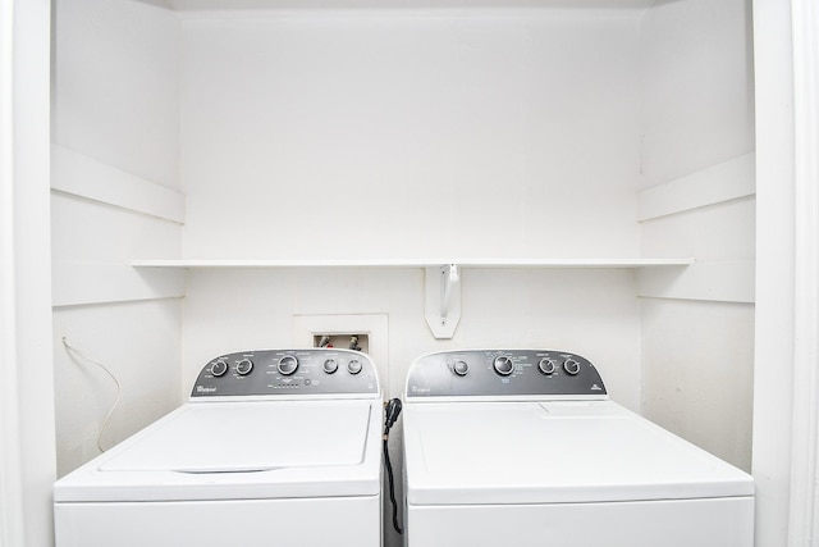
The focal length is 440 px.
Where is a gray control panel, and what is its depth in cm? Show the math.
Position in the image: (503, 373)
Edges: (408, 375), (598, 373)
Size in pixels = √((598 - 408)² + (375 - 373)²) = 190 px
Physical size ≈ 61.3 cm
Distance = focal length · physical size / size in pixels = 440 · 61.3 / 190 = 142.0 cm
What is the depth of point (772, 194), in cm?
94.6
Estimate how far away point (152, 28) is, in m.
1.508
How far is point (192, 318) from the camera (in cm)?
163.6
